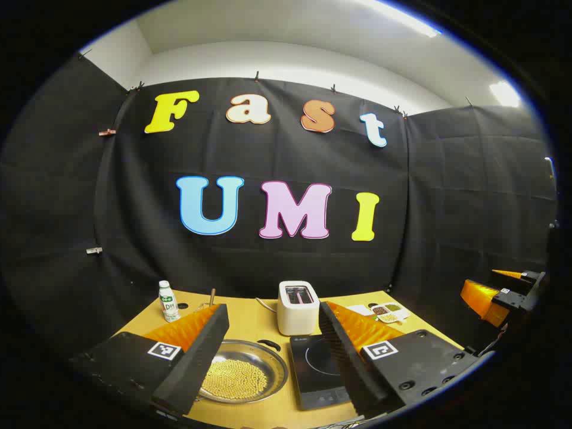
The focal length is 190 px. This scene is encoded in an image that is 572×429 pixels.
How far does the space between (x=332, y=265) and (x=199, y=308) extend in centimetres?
72.4

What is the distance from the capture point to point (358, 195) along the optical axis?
1020mm

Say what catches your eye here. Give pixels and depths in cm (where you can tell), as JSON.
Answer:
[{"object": "bottle", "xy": [167, 301], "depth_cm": 51.9}, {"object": "white toaster", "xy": [297, 307], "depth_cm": 54.1}, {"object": "steel pot", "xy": [243, 372]}]

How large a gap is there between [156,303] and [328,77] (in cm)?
182.5

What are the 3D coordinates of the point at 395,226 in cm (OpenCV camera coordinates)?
(68.8, 7.8, 106.4)

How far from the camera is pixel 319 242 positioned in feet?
3.273

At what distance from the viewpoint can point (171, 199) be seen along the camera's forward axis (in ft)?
2.862

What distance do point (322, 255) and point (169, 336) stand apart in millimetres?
980

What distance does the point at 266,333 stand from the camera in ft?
1.872

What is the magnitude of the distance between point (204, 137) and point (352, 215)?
936 mm

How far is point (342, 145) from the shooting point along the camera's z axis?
999mm

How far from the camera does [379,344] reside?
0.064 metres

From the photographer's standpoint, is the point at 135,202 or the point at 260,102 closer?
the point at 135,202

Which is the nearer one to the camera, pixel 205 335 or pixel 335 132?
pixel 205 335

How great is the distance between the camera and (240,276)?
0.946 metres

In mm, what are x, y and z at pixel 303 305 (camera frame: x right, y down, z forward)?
(58, 326, 545)

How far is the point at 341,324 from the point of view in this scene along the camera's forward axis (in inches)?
4.10

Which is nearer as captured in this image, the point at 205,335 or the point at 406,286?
the point at 205,335
